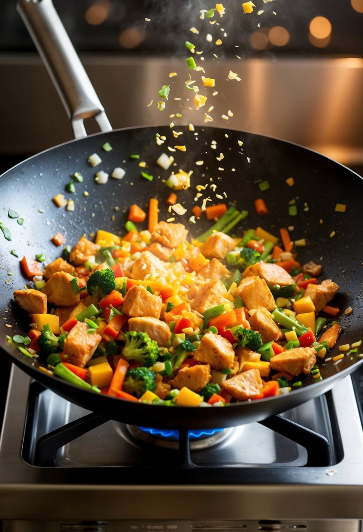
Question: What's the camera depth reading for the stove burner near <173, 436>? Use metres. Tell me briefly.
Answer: 0.664 meters or so.

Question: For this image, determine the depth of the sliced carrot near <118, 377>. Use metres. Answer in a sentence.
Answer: Its depth is about 0.655 meters.

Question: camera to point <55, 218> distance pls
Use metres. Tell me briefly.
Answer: 0.790 meters.

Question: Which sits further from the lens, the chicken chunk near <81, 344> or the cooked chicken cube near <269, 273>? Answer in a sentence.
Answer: The more distant is the cooked chicken cube.

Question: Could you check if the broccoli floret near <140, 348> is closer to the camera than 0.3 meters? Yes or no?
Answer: No

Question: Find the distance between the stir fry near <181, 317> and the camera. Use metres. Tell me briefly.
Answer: 0.709 meters or so.

